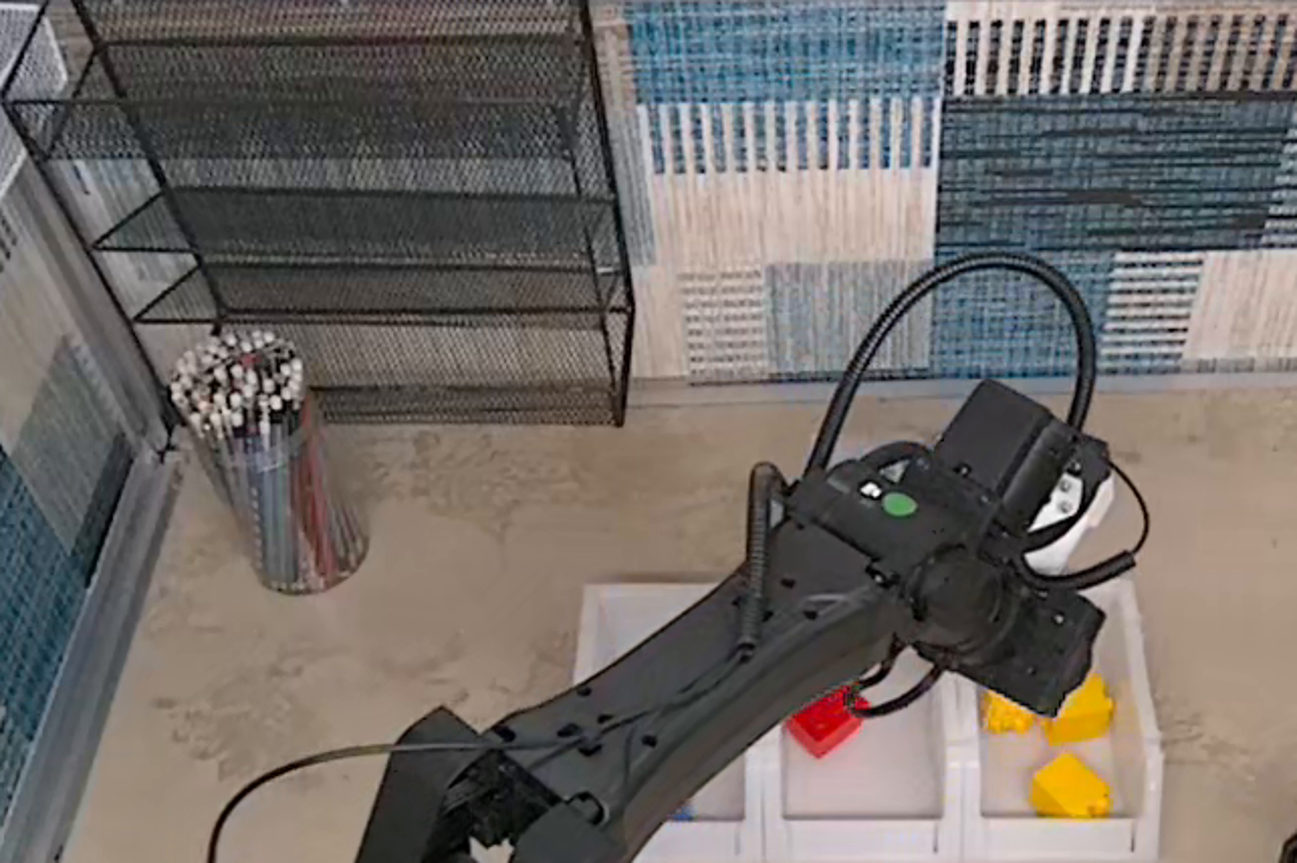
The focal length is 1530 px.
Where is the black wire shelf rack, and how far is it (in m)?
(392, 180), 1.112 m
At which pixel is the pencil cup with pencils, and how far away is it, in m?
(251, 406), 0.977 m
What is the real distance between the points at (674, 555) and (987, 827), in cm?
32.9
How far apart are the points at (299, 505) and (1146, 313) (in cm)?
65.9
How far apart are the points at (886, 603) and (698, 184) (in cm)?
57.4
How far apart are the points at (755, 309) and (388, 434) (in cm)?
30.6
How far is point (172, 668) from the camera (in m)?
1.085
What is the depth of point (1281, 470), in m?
1.186
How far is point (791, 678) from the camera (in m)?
0.622
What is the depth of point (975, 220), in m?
1.151
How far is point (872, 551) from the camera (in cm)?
65.1
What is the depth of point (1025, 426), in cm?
71.7
